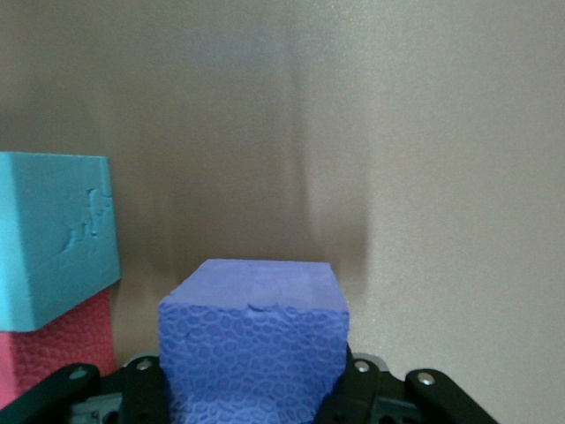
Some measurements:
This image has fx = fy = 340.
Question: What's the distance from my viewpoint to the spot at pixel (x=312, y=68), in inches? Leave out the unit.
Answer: 6.1

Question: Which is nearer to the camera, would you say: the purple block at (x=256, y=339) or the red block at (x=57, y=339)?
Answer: purple block

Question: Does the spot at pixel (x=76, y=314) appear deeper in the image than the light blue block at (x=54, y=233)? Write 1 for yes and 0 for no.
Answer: 1

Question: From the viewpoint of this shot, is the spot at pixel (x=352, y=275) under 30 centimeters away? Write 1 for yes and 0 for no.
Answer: 1

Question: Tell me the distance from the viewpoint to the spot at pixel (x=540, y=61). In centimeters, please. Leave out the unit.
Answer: 15.1

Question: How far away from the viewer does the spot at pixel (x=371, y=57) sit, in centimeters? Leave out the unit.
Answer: 15.3

